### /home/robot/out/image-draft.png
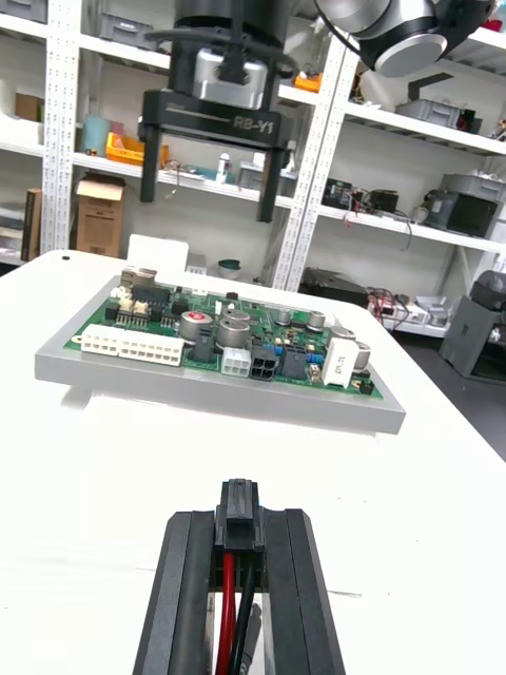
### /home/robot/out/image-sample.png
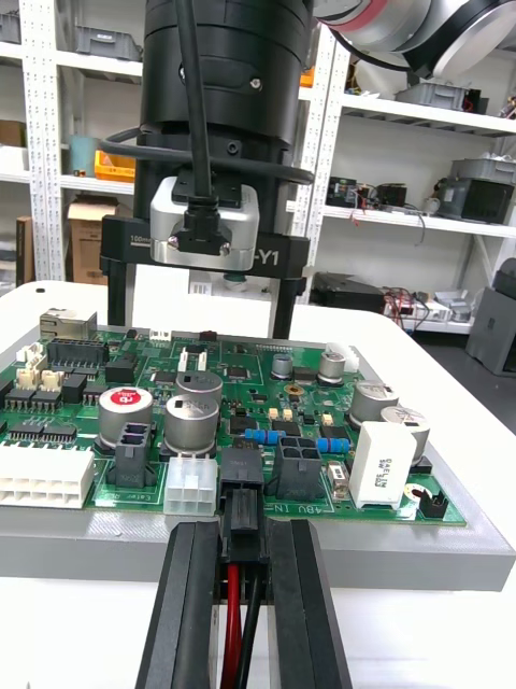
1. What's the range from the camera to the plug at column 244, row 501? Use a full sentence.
By my estimate, the plug at column 244, row 501 is 11.2 centimetres from the camera.
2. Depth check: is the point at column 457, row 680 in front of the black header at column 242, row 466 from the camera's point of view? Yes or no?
No
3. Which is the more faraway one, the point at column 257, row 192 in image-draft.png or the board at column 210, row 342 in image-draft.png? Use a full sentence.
Between the board at column 210, row 342 in image-draft.png and the point at column 257, row 192 in image-draft.png, the one that lies farther from the camera is the point at column 257, row 192 in image-draft.png.
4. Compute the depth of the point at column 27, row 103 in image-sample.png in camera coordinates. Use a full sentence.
The distance between the lens and the point at column 27, row 103 in image-sample.png is 215.8 centimetres.
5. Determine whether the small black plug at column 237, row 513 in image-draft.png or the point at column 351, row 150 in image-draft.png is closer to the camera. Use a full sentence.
Of the small black plug at column 237, row 513 in image-draft.png and the point at column 351, row 150 in image-draft.png, the one in front from the camera's view is the small black plug at column 237, row 513 in image-draft.png.
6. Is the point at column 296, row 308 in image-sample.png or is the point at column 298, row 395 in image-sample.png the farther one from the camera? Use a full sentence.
Depth comparison of the point at column 296, row 308 in image-sample.png and the point at column 298, row 395 in image-sample.png: the farther is the point at column 296, row 308 in image-sample.png.
